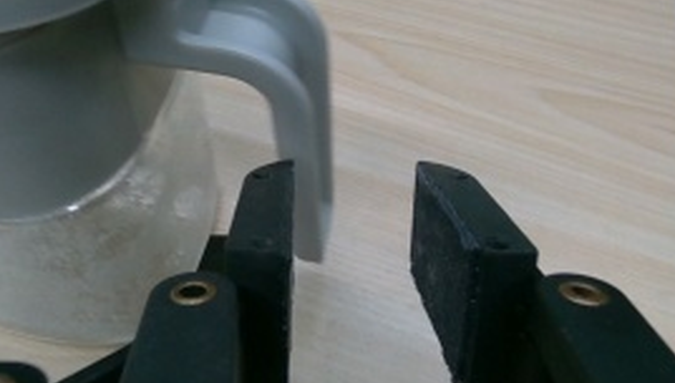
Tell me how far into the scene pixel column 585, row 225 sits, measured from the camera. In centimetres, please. 18.7 cm.
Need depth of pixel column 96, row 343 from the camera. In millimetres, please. About 148 mm from the camera.
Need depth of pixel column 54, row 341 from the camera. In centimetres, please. It's 14.9 cm away.
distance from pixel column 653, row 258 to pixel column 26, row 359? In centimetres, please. 19.1 cm or so.
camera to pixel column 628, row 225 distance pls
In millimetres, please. Roughly 188 mm from the viewpoint.
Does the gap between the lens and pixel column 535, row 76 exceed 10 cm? yes
